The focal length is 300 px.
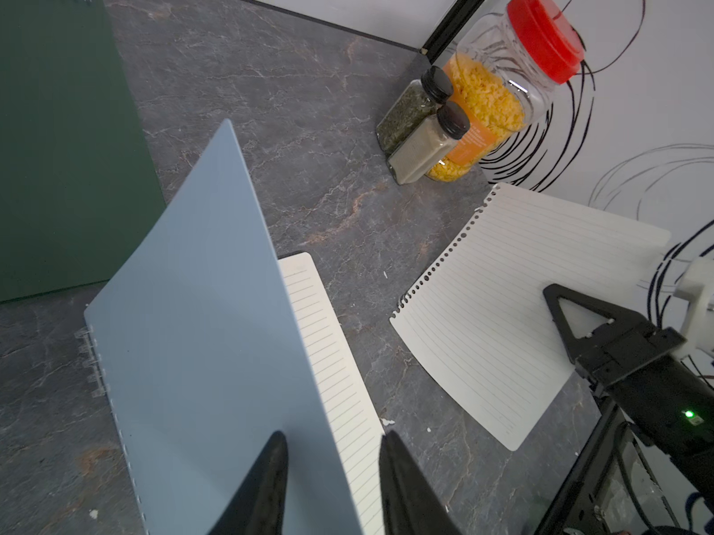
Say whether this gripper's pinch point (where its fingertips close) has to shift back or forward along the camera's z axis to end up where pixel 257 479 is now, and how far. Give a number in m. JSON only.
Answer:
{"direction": "back", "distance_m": 0.025}

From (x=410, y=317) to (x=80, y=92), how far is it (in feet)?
1.235

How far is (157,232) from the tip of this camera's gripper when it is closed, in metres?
0.116

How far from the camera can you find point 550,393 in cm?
31.5

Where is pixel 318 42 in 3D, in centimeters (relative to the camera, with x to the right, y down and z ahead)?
(-6.0, -31.5, 44.8)

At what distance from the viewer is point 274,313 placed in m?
0.096

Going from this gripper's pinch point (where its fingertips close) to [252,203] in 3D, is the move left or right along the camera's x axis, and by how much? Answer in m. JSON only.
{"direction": "left", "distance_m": 0.028}

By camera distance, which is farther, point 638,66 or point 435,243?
point 638,66

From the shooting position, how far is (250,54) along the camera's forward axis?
0.363 metres

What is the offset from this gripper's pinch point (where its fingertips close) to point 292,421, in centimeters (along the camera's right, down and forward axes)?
(-1.4, -0.5, 0.0)

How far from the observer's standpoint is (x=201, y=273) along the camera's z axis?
11.6 cm

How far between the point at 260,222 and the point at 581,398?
2.014 ft

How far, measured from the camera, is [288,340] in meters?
0.093

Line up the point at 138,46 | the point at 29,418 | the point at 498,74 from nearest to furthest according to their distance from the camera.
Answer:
the point at 29,418
the point at 138,46
the point at 498,74

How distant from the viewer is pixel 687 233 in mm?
466

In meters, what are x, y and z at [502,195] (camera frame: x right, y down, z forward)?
(0.199, -0.092, 0.431)

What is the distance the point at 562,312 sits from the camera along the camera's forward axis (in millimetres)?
327

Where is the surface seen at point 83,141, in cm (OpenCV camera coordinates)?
(-22.2, -9.5, 22.7)

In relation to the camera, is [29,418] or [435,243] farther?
[435,243]

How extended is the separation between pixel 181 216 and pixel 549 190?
2.093 ft

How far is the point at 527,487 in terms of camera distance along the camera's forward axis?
37.8 centimetres

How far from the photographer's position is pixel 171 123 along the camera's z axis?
277 millimetres

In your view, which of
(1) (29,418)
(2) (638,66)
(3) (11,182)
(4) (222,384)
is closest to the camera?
(4) (222,384)

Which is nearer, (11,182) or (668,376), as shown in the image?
(11,182)

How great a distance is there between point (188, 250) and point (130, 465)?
0.161m

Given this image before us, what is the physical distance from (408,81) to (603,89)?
0.304 metres

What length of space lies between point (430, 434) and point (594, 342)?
0.579ft
